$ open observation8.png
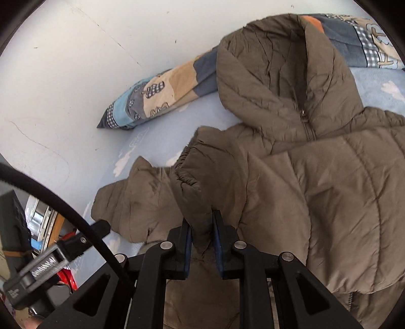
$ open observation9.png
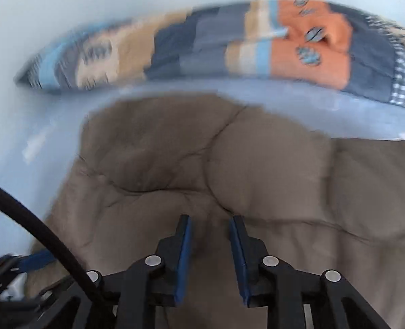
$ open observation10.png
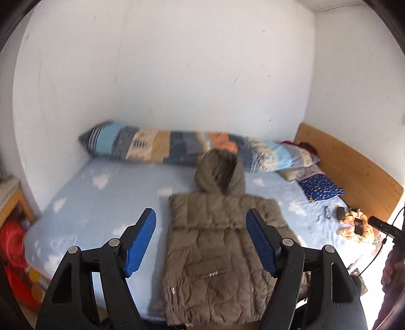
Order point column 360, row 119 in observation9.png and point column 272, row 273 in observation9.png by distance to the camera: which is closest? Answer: Point column 272, row 273 in observation9.png.
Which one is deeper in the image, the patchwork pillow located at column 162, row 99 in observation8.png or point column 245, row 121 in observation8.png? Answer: The patchwork pillow located at column 162, row 99 in observation8.png.
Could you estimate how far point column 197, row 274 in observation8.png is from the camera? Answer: 0.141 m.
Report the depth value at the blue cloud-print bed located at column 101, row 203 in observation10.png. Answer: 0.590 m.
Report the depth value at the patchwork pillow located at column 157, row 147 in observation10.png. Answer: 0.966 m.
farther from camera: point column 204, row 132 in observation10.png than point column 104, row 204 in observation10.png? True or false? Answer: True.
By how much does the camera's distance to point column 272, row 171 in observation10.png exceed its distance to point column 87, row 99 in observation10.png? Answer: 0.366 m.
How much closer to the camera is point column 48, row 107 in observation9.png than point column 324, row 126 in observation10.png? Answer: 0.496 m.
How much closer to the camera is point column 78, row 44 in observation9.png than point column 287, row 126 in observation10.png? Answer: 0.949 m.
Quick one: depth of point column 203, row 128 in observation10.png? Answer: 1.392 m.
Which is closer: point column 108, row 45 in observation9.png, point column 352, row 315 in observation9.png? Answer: Point column 352, row 315 in observation9.png.
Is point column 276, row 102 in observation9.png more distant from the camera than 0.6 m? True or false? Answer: False.
